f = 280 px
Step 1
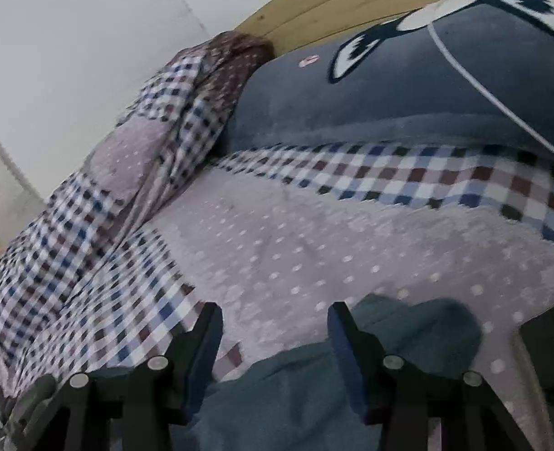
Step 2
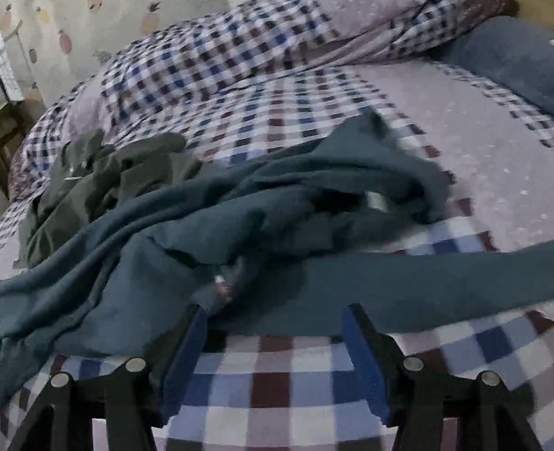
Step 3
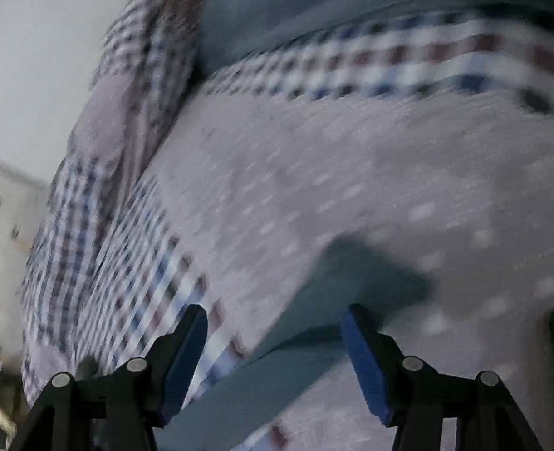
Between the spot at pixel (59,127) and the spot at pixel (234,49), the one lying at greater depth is the spot at pixel (59,127).
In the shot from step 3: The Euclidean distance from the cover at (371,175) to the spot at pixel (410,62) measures 11.3 cm.
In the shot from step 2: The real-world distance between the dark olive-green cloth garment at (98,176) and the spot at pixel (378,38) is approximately 69.1 cm.
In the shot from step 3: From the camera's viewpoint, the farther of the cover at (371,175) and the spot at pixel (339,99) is the spot at pixel (339,99).
